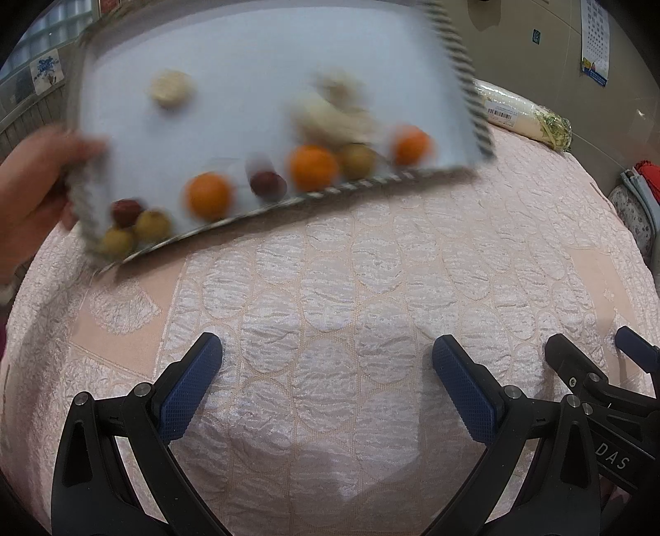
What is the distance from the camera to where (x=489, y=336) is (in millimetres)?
112

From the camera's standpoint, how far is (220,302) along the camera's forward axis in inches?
4.95

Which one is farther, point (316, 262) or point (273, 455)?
point (316, 262)

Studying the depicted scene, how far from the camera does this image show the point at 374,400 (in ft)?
0.321

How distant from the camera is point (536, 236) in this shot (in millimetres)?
155

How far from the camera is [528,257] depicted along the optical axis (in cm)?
14.2

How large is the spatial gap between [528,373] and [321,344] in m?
0.115

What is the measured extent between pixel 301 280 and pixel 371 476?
0.103 metres

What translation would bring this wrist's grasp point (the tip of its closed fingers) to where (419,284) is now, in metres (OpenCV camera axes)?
(0.051, -0.027, 0.001)

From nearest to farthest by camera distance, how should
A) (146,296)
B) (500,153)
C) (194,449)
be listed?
(194,449) → (146,296) → (500,153)

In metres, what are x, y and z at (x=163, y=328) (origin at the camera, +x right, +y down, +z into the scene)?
(-0.089, 0.032, 0.116)

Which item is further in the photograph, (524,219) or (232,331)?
(524,219)

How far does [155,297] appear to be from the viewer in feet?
0.415

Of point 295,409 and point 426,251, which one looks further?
point 426,251

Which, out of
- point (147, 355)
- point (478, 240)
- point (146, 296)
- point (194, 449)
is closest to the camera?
point (194, 449)

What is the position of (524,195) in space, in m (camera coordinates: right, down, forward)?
(0.197, -0.074, 0.187)

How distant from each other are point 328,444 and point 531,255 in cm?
18.2

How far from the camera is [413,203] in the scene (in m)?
0.172

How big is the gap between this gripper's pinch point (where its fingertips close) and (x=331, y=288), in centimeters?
2.5

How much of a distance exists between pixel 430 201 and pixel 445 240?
40 mm

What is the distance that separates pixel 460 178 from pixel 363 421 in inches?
8.13

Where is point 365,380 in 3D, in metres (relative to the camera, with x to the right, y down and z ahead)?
(0.017, 0.049, 0.103)

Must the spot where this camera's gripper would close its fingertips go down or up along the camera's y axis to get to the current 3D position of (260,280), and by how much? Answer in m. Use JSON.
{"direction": "up", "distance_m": 0.029}

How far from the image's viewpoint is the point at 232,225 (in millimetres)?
159

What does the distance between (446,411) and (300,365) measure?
71 millimetres

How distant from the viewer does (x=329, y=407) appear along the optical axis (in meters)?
0.097

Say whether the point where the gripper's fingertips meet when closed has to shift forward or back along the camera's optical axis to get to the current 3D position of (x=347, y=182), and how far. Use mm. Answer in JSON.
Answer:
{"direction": "forward", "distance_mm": 23}
